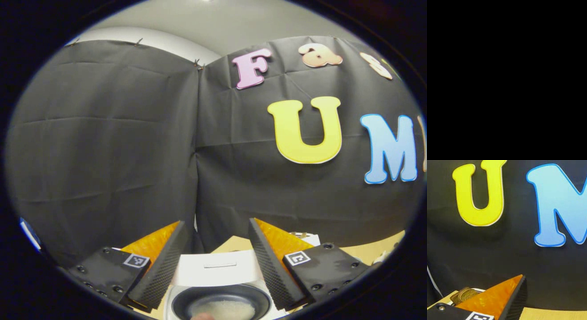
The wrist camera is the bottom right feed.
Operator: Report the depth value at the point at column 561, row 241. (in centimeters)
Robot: 47.4 centimeters
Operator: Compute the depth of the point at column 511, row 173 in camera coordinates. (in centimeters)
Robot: 51.9 centimeters
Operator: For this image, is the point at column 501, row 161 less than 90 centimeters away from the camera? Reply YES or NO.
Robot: YES
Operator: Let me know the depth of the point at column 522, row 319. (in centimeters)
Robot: 60.0 centimeters
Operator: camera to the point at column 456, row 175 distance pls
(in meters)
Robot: 0.660 meters
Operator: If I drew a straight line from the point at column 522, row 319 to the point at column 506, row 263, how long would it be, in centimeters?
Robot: 27.1 centimeters
